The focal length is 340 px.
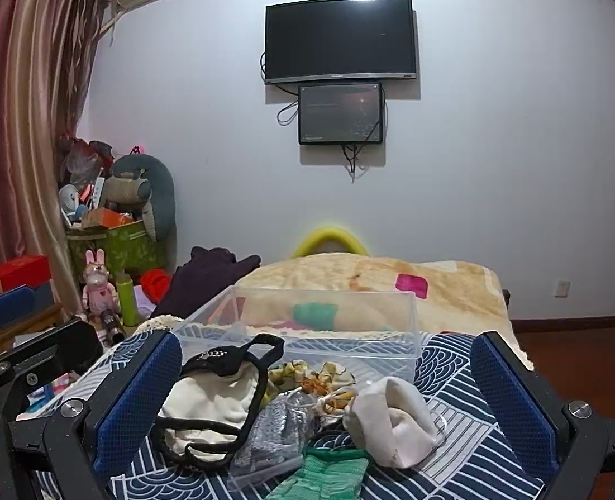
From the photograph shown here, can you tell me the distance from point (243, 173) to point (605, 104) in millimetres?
1997

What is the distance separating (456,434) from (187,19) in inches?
84.92

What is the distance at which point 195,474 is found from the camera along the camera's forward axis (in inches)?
9.38

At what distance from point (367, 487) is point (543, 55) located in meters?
1.88

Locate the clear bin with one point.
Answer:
[311, 333]

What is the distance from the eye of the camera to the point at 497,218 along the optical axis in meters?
1.49

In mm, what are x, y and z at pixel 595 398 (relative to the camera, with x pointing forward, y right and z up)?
(995, 1229, -657)

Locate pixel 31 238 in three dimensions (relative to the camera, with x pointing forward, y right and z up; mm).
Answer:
(1408, -1476, 46)

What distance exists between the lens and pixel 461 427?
0.838 feet

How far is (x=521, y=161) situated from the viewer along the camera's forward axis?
138.8 centimetres

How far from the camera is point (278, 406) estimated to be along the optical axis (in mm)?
266

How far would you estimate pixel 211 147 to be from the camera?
1.74m

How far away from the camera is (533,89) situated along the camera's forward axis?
1277 mm

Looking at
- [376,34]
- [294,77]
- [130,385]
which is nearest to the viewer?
[130,385]

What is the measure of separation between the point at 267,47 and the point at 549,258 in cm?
178.8

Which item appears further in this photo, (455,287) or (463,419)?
(455,287)

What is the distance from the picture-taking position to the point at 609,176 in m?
1.26

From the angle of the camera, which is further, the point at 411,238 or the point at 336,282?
the point at 411,238
